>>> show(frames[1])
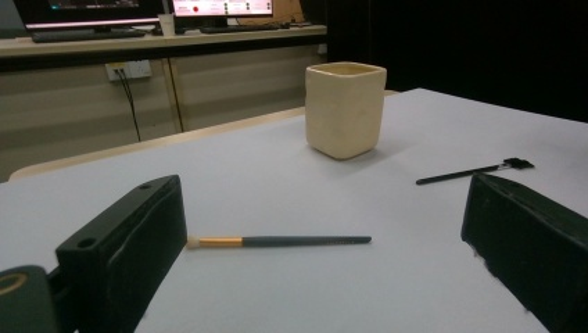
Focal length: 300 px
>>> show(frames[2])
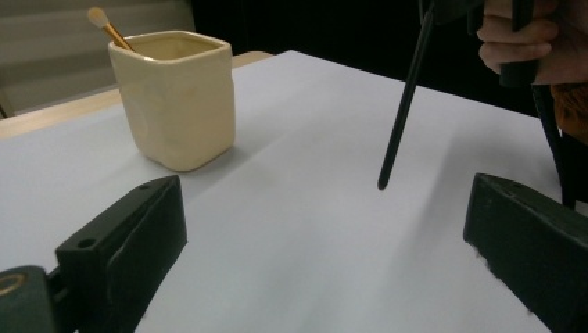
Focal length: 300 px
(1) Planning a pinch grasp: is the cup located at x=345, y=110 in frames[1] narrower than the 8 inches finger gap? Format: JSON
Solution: {"value": true}
